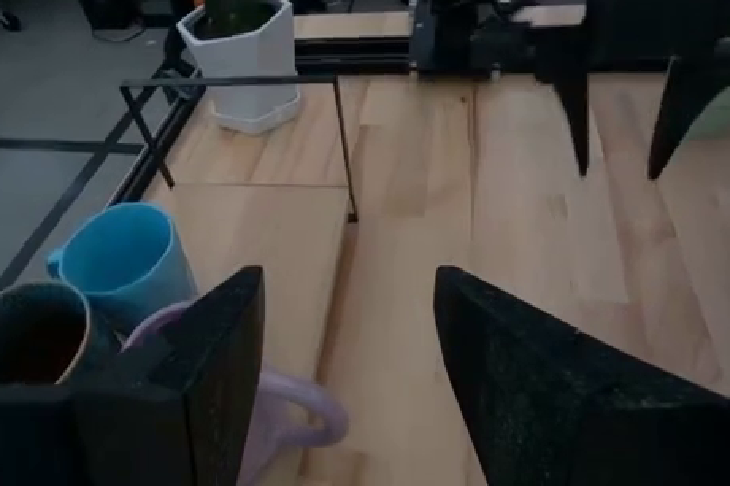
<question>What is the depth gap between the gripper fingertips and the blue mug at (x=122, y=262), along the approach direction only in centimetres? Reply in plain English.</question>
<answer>That'd be 28.3 cm.</answer>
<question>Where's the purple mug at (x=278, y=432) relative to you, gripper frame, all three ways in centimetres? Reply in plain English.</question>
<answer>Approximately 3.2 cm to the left, 20.0 cm down and 16.9 cm forward.</answer>
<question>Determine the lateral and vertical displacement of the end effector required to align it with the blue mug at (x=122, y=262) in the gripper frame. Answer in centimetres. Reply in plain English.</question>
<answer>To center the blue mug at (x=122, y=262) on the tool axis, the gripper moves 16.6 cm to the left and 13.3 cm down.</answer>
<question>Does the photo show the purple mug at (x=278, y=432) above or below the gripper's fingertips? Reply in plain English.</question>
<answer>In the photo, the purple mug at (x=278, y=432) is below the gripper's fingertips.</answer>
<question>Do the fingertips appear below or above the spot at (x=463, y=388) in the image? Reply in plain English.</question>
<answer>In the image, the fingertips are above the spot at (x=463, y=388).</answer>
